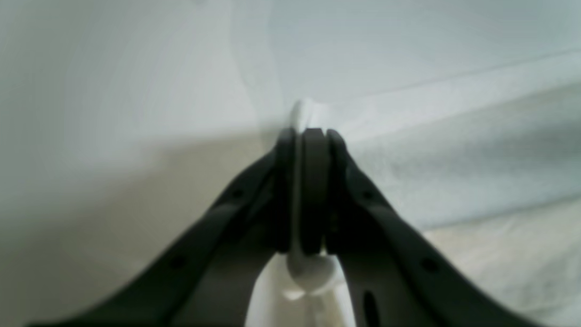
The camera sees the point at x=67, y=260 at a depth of 0.205 m.
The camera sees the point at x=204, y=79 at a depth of 0.195 m.
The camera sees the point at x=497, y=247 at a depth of 0.156 m.
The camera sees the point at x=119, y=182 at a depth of 0.201 m.
